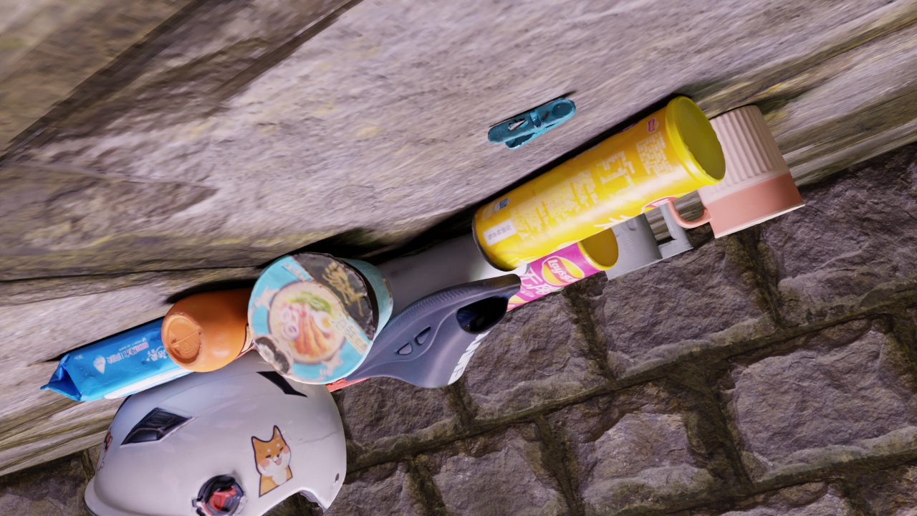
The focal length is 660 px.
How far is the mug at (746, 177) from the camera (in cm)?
64.3
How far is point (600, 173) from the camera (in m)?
0.519
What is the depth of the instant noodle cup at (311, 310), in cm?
59.3
